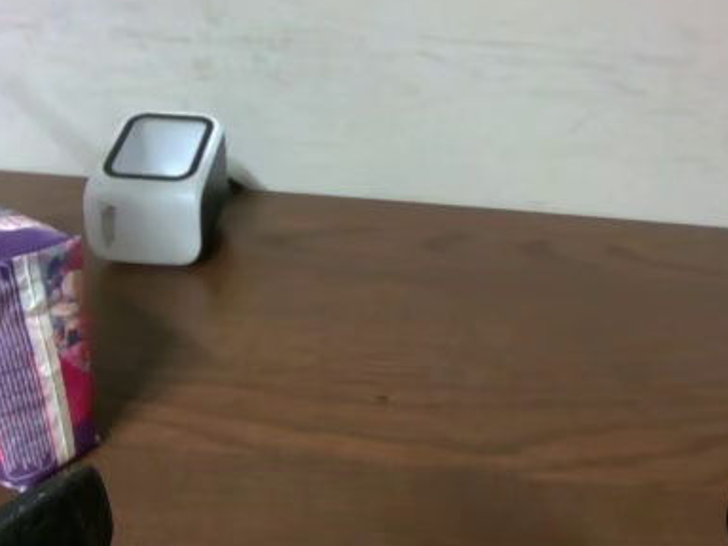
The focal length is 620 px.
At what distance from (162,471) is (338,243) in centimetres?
26.2

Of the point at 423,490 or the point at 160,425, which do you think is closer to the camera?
the point at 423,490

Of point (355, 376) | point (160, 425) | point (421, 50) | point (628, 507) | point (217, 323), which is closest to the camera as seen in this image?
point (628, 507)

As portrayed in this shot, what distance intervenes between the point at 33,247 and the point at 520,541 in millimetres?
245

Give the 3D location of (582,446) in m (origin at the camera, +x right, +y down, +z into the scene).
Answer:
(0.119, 0.094, 0.322)

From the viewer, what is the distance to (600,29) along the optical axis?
511 millimetres

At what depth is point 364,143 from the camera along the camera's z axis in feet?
1.914

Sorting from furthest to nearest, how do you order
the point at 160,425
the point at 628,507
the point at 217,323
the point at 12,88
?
the point at 12,88, the point at 217,323, the point at 160,425, the point at 628,507

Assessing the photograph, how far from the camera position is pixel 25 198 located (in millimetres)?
588

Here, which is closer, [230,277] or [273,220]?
[230,277]

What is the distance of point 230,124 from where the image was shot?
592 millimetres

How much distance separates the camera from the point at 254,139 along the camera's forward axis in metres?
0.596

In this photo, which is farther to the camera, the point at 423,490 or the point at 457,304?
the point at 457,304

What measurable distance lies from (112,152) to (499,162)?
1.088 ft

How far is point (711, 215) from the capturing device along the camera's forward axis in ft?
1.882

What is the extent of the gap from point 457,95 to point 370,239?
0.502 ft

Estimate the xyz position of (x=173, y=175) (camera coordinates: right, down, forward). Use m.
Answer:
(-0.140, -0.072, 0.472)

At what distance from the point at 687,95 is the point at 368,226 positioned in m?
0.304

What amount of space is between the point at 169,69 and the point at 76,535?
55.0 centimetres

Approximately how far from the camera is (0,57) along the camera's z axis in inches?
23.20

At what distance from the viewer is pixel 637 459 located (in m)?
0.312

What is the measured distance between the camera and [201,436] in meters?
0.329

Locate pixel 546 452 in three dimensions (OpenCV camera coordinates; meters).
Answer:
(0.098, 0.095, 0.317)
